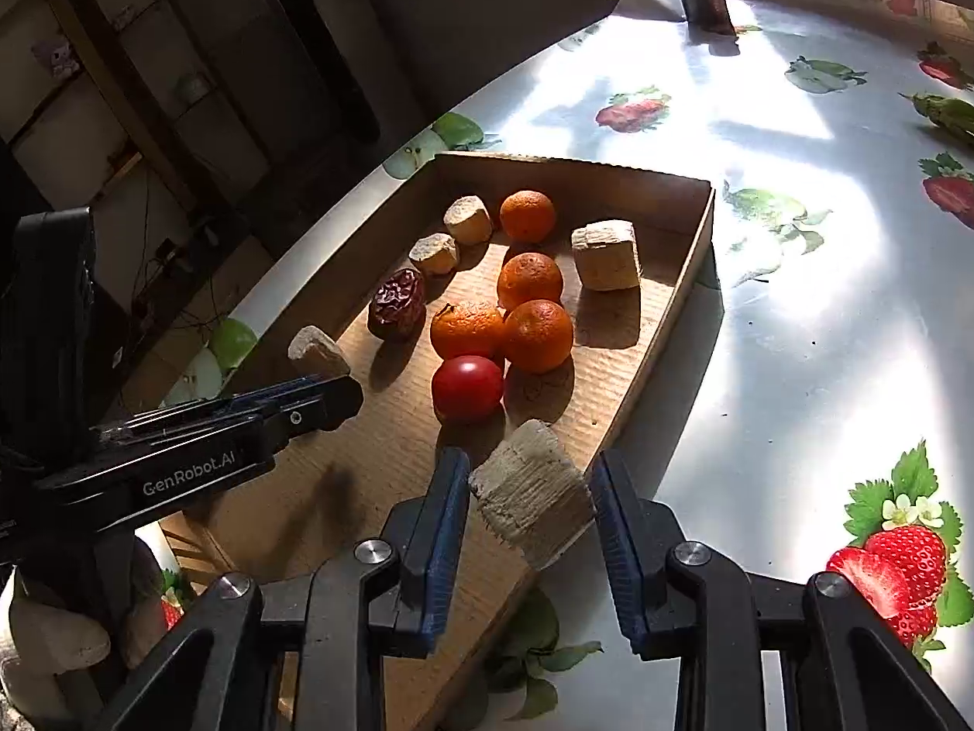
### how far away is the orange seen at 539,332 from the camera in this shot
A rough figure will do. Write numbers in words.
Two hundred six millimetres

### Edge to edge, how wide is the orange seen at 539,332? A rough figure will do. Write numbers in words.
Thirty millimetres

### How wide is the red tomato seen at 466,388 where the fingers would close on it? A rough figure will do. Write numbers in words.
Thirty-one millimetres

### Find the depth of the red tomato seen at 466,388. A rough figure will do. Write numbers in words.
Two hundred one millimetres

